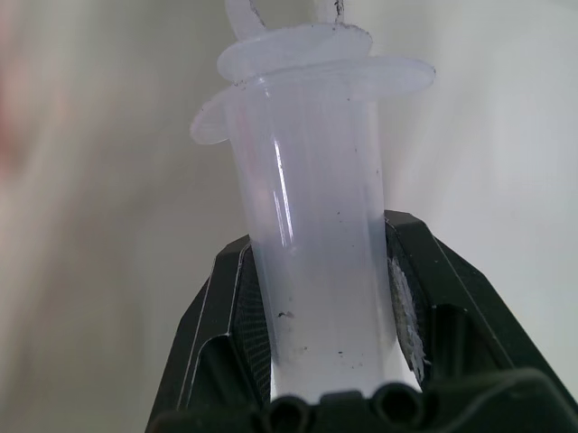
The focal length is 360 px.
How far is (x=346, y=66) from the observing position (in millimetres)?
69

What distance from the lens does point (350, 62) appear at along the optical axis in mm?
69

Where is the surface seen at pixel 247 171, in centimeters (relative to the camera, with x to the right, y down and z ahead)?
(-0.8, -1.0, 7.8)

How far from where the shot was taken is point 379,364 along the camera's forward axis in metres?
0.082

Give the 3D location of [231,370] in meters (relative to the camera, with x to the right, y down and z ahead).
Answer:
(-0.009, 0.028, 0.064)

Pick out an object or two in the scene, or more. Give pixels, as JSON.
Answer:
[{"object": "clear barrel", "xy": [312, 244]}]

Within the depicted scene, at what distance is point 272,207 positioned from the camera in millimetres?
76

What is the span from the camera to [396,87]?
7.5cm

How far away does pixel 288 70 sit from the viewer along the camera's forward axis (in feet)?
0.225

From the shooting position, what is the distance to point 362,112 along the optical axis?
7.3cm

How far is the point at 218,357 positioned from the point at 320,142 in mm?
45

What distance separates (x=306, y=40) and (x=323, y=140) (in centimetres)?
2.0

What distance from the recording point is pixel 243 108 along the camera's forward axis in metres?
0.074

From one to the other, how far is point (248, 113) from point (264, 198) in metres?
0.018
